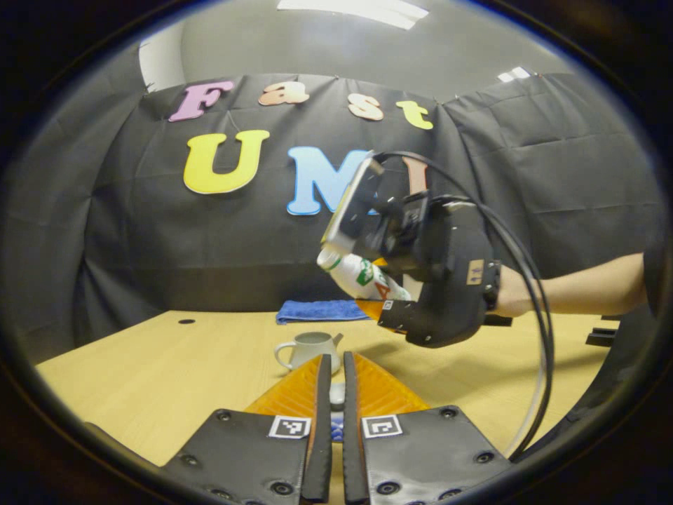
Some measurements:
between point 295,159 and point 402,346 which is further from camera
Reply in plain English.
The more distant is point 295,159.
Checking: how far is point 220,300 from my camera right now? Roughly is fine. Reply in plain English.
The camera is 759 millimetres from point 220,300.
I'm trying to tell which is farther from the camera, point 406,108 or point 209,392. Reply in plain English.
It would be point 406,108.
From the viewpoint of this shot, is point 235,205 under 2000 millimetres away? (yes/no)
yes
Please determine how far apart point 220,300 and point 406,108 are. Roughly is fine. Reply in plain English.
They're about 1479 millimetres apart.
